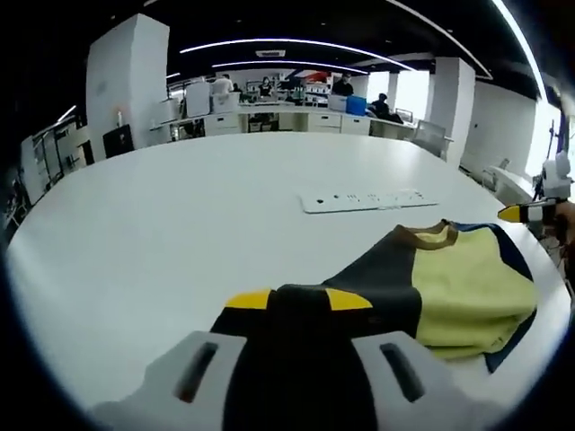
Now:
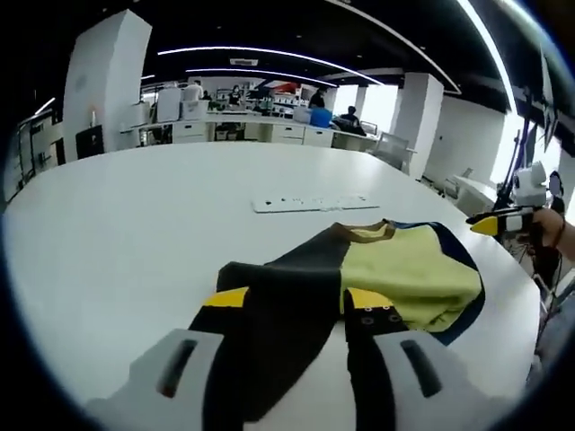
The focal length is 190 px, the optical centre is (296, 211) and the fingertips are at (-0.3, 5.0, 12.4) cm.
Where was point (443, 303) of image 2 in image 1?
[505, 321]
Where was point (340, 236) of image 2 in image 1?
[403, 242]
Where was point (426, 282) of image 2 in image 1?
[496, 300]
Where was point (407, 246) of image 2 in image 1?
[471, 253]
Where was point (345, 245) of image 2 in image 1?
[411, 253]
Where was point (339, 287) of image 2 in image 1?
[419, 311]
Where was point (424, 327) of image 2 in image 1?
[485, 349]
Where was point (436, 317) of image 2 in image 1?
[497, 337]
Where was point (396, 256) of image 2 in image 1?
[464, 266]
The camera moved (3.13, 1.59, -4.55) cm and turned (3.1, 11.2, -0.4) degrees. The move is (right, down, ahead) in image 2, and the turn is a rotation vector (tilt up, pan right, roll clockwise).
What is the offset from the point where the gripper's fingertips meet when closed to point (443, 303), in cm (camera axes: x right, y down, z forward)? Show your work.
In image 1: (505, 321)
Lens distortion: too large to triangulate
Depth by eye ~ 14.6 cm
Right of the camera ~ 16.6 cm
Down from the camera ~ 10.3 cm
Offset = (right, down, depth) - fingertips = (16.6, 10.3, 14.6) - (-0.3, 5.0, 12.4) = (16.9, 5.3, 2.2) cm
Would the fingertips close on that exact spot? no
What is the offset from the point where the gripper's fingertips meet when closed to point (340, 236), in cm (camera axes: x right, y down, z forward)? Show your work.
In image 1: (403, 242)
Lens distortion: too large to triangulate
Depth by eye ~ 28.9 cm
Right of the camera = (x - centre x) * depth / focal length = (340 - 296) * 28.9 / 190 = 6.7 cm
Down from the camera = (y - centre y) * depth / focal length = (236 - 211) * 28.9 / 190 = 3.8 cm
Offset = (right, down, depth) - fingertips = (6.7, 3.8, 28.9) - (-0.3, 5.0, 12.4) = (7.0, -1.2, 16.5) cm
Would the fingertips close on that exact spot? no
